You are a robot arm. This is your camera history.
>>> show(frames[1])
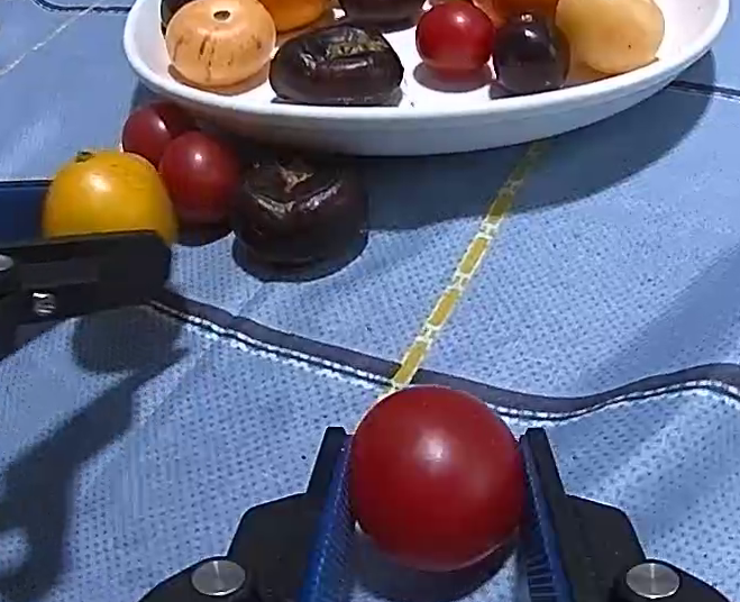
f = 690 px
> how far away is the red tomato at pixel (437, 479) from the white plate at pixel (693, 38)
~19.5 centimeters
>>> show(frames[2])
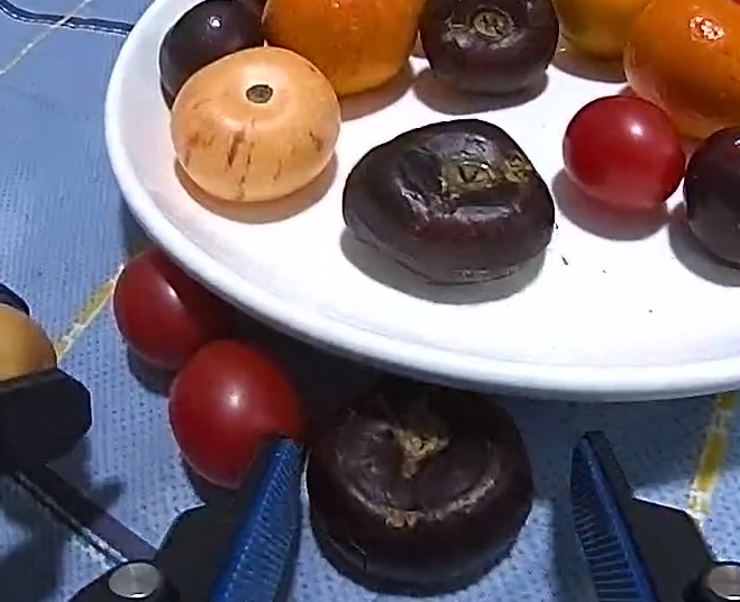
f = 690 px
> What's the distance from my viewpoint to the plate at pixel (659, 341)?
~13.9 centimeters
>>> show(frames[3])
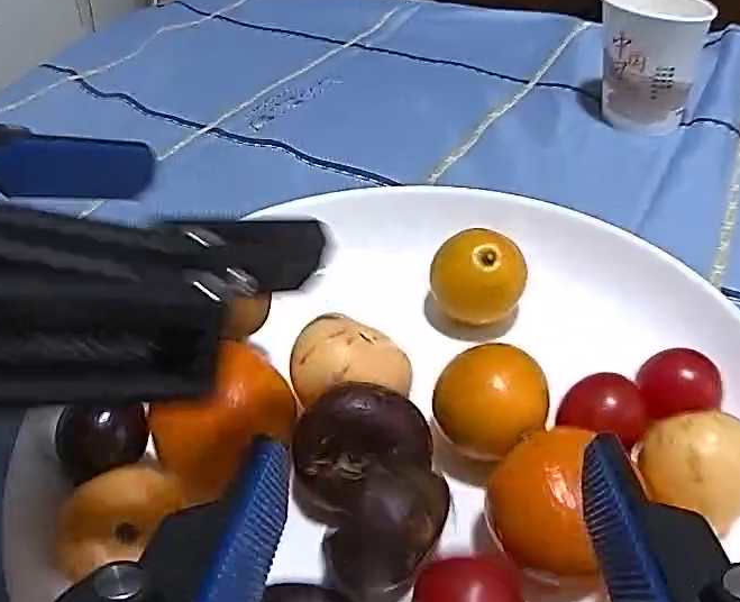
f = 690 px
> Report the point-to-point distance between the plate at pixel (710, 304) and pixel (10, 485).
~24.8 centimeters
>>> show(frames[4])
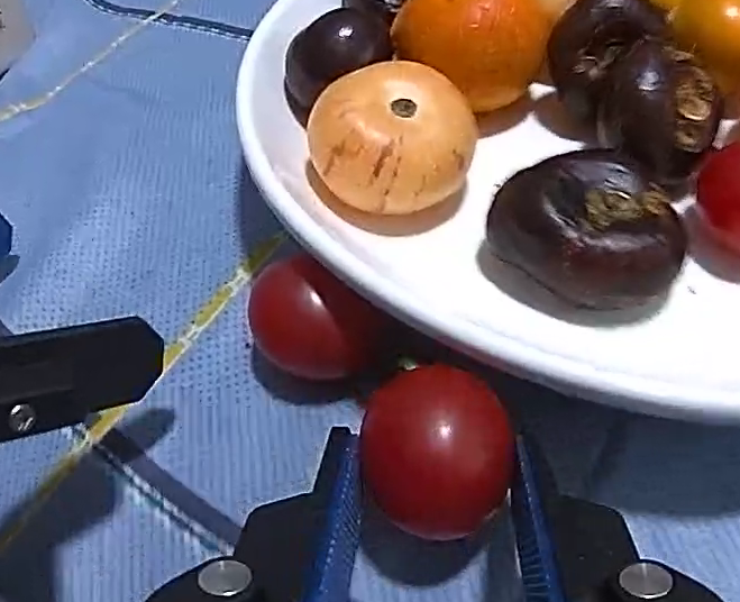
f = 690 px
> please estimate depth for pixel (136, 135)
~24.3 centimeters
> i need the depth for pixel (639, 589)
~7.3 centimeters
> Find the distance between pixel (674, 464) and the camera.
~14.0 centimeters
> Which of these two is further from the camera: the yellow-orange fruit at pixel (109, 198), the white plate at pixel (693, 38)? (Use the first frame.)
The white plate
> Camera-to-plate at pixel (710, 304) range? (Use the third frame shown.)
~23.5 centimeters
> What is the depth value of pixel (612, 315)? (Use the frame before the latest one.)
~25.7 centimeters
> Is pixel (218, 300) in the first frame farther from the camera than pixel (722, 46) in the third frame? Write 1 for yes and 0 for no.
0
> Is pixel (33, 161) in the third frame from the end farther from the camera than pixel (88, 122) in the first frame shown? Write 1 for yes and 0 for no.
0
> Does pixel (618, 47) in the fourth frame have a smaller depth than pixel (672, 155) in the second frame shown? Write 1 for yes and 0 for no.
0
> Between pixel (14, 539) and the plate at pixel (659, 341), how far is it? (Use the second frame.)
~15.2 centimeters
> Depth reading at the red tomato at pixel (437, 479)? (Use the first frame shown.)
~10.8 centimeters
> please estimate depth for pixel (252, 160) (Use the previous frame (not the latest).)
~39.4 centimeters
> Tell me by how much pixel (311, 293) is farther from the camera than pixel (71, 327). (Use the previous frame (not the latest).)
~18.9 centimeters
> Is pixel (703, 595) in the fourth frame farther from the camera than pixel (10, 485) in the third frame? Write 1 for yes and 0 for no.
0
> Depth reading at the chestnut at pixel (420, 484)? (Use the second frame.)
~11.8 centimeters
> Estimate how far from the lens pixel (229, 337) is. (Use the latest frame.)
~17.8 centimeters
